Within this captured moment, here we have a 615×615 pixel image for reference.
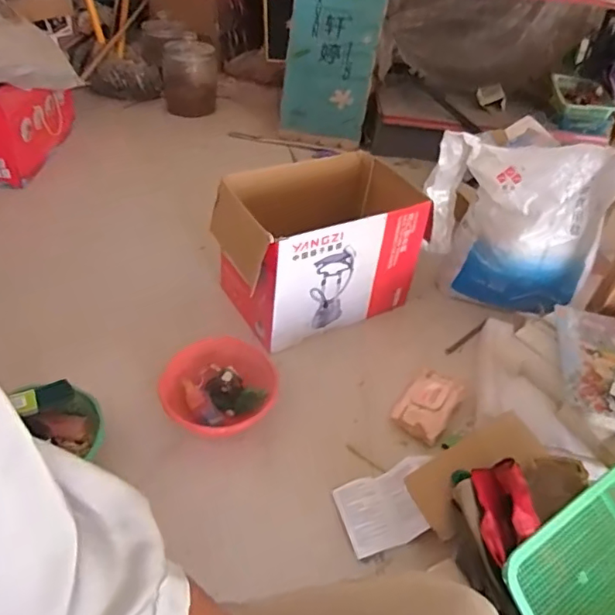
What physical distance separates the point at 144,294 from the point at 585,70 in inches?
87.85

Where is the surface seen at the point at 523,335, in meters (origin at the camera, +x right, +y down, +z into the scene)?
(0.465, 0.057, 1.169)

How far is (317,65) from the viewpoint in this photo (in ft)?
6.564

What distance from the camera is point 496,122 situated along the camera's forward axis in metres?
2.214

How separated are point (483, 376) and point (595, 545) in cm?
38.7

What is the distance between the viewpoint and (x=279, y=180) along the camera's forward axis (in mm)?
1336

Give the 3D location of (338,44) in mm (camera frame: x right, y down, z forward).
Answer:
(115, -989, 1922)

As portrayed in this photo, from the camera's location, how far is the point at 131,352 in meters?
1.567

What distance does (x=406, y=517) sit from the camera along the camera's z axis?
3.299ft

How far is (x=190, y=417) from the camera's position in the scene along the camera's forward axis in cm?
112.6

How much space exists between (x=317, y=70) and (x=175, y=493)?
1612 mm

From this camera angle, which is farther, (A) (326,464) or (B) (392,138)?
(B) (392,138)

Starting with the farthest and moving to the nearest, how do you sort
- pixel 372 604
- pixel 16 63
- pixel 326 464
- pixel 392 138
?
pixel 392 138 > pixel 16 63 > pixel 326 464 > pixel 372 604

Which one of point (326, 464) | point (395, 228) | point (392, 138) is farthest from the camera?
point (392, 138)

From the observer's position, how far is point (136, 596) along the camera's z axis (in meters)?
0.272

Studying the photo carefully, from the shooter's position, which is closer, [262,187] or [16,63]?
[262,187]

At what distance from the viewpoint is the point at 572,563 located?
0.851 m

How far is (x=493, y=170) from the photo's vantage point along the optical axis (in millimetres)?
1233

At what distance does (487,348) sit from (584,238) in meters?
0.385

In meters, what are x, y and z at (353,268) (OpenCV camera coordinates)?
(0.107, -0.094, 1.242)

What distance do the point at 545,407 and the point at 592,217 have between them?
490mm

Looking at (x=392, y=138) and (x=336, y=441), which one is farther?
(x=392, y=138)

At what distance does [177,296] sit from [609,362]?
113.9cm
